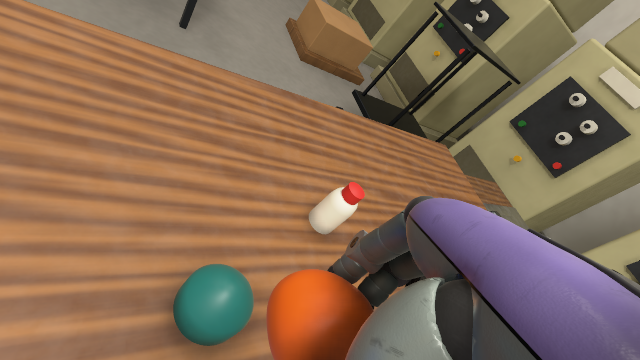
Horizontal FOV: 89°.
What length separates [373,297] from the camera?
0.167 meters

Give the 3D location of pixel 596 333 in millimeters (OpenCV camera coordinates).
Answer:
(43, 24, 51)

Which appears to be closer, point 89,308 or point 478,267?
point 478,267

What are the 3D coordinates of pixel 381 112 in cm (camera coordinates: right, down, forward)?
(54.2, -59.4, 287.9)

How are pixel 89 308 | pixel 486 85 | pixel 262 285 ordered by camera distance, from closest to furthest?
pixel 89 308
pixel 262 285
pixel 486 85

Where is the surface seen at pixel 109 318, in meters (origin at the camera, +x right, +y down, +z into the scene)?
(-0.305, 0.201, 0.474)

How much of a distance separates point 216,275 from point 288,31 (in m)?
3.624

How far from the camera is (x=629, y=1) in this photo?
140.11 inches

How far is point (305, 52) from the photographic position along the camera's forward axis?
335.8 cm

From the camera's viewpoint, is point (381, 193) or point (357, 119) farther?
point (357, 119)

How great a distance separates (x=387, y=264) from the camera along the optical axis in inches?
6.57

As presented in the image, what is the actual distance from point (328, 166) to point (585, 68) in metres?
2.772

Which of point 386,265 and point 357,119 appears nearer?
point 386,265

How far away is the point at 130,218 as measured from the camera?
22.62 inches

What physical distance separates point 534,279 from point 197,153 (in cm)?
76.2

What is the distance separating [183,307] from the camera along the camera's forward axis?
500mm

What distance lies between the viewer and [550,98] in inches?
108.86

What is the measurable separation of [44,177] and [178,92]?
37.9cm

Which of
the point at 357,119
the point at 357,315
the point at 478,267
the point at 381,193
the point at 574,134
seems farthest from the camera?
the point at 574,134

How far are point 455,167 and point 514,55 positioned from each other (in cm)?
236.3

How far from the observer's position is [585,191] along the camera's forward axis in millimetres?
2612

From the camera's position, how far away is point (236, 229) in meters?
0.691

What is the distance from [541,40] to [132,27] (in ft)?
11.924
